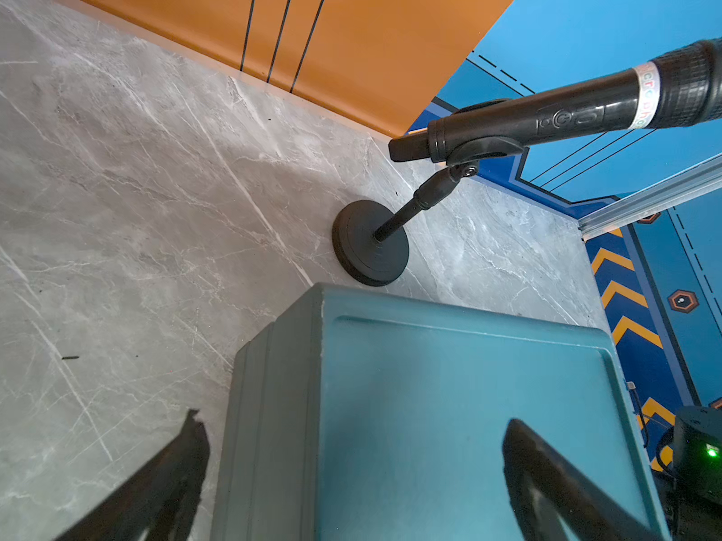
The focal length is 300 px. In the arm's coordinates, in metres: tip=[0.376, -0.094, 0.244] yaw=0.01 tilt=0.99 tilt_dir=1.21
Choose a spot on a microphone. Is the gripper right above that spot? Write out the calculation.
Microphone: at (718, 77)
Spot straight below the gripper: (351, 435)
Gap right in the image ≈ 0.182 m
Gap up in the image ≈ 0.168 m
Image right, in the arm's axes = (cos(yaw), sin(yaw)) = (cos(0.01), sin(0.01)) = (1.000, 0.010)
Image up, in the arm's axes = (-sin(yaw), cos(yaw)) = (-0.010, 1.000)
Move = gap right · image right + gap up · image up = 0.182 · (1.000, 0.010) + 0.168 · (-0.010, 1.000) = (0.180, 0.170) m
Target = tip + move = (0.376, -0.094) + (0.180, 0.170) = (0.556, 0.076) m
Distance to move = √(0.180² + 0.170²) = 0.248 m
Lined up (within 0.02 m)? 0.248 ≥ 0.02, so no
